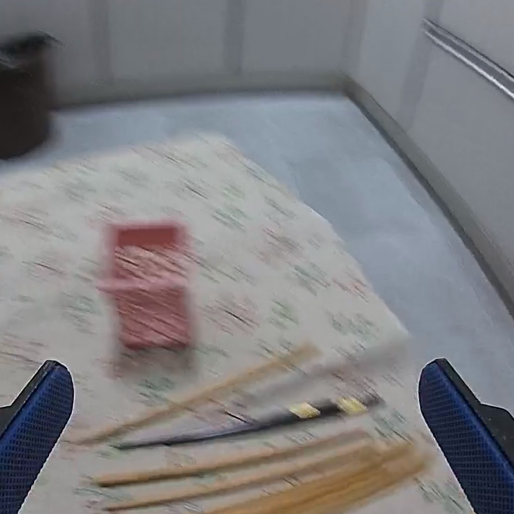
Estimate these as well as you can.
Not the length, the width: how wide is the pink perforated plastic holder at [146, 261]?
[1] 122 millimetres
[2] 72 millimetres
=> 2
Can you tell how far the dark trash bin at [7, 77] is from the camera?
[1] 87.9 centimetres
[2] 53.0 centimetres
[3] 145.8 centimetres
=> 1
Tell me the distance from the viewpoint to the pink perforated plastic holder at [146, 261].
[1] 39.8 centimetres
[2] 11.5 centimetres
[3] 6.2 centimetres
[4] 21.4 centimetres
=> 1
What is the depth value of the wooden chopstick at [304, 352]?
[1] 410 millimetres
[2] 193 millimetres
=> 1
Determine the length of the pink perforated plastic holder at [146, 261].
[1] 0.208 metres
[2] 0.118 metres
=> 2
